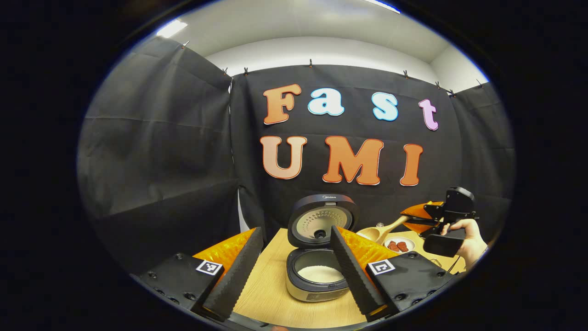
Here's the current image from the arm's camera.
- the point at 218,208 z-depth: 30 in.
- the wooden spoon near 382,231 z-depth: 10 in.
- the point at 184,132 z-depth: 22 in.
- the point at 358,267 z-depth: 3 in.
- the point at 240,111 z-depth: 35 in.
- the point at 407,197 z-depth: 28 in.
